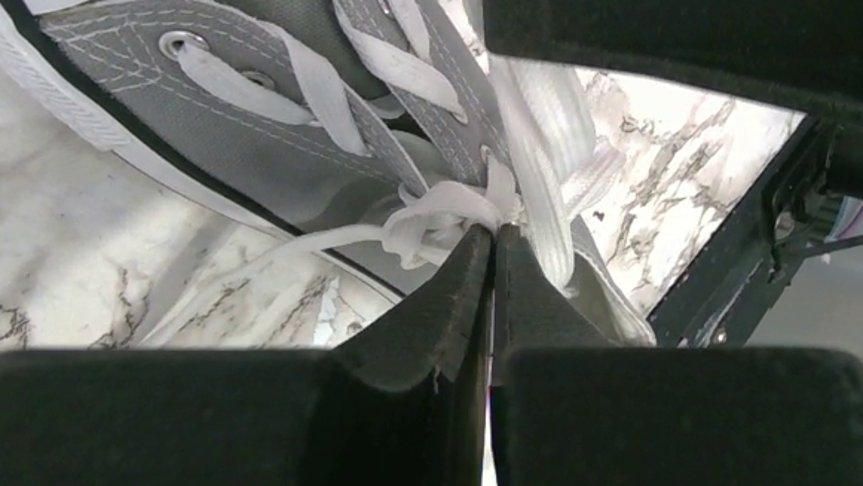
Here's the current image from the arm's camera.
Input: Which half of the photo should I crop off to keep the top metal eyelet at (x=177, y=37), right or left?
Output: right
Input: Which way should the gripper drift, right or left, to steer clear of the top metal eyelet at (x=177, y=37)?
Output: right
